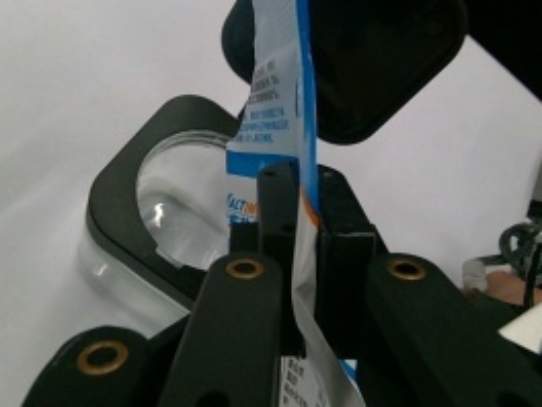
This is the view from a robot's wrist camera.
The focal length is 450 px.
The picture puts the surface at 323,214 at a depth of 9 cm.
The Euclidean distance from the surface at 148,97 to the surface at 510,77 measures 37 cm.
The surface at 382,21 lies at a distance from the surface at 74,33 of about 19 cm.
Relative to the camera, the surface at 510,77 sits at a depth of 45 cm.
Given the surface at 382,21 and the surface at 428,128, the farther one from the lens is the surface at 428,128.
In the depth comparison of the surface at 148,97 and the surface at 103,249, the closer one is the surface at 103,249.
